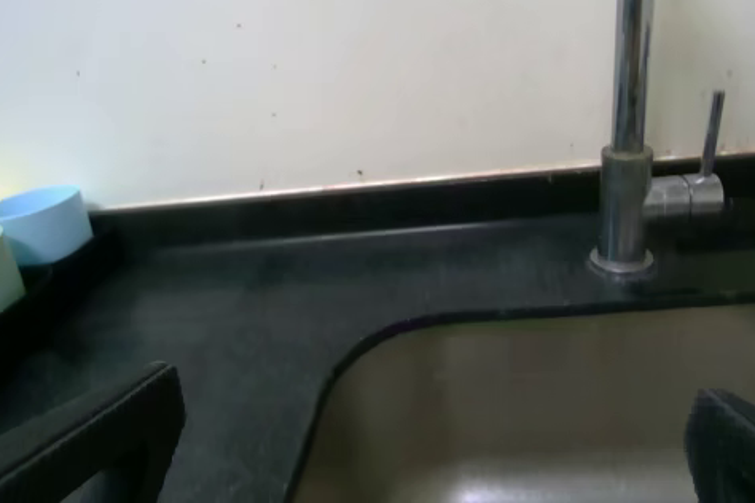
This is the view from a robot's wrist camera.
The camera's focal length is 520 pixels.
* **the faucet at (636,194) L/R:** right
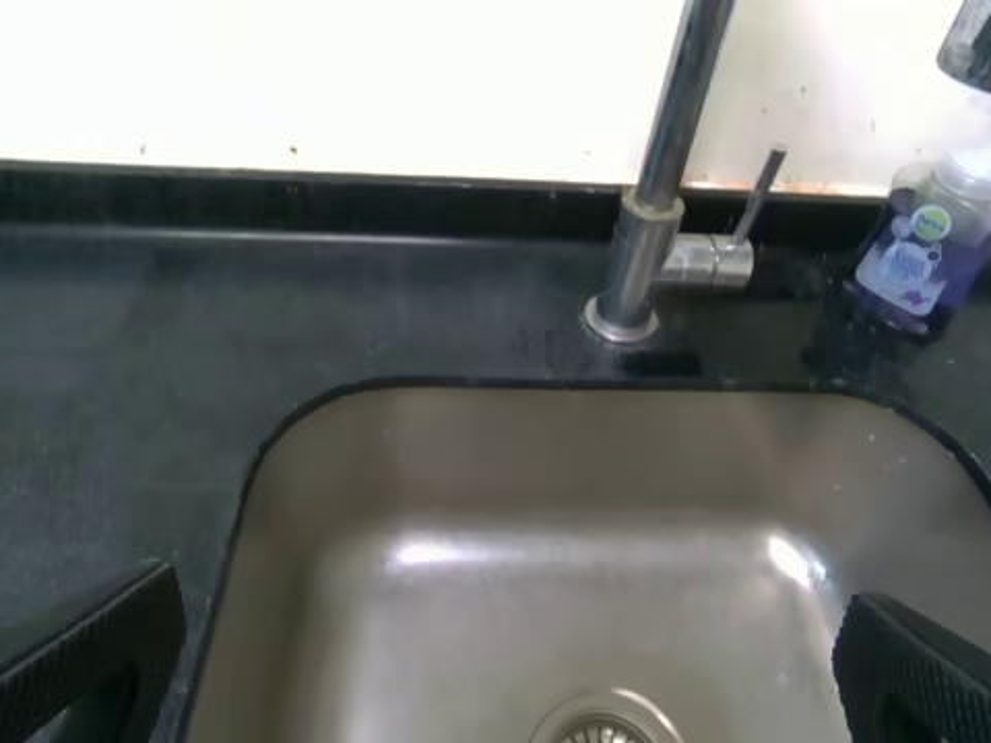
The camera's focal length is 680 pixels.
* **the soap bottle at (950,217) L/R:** right
